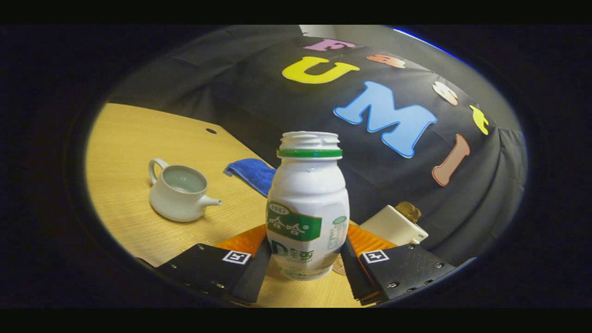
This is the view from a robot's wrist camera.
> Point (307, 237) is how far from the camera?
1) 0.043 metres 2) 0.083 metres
2) 0.083 metres
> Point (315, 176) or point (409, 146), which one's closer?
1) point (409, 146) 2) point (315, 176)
2) point (315, 176)
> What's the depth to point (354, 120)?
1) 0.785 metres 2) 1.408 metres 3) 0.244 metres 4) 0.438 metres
4) 0.438 metres
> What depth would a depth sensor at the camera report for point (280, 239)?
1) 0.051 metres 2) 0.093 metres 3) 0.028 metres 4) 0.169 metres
2) 0.093 metres
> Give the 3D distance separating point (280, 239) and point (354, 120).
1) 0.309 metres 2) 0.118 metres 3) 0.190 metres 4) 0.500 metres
4) 0.500 metres
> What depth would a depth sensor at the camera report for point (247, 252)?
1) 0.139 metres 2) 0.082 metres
2) 0.082 metres
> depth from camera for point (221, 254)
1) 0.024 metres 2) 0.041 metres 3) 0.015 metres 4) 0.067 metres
4) 0.067 metres
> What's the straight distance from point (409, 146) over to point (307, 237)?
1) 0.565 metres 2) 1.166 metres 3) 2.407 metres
1) 0.565 metres
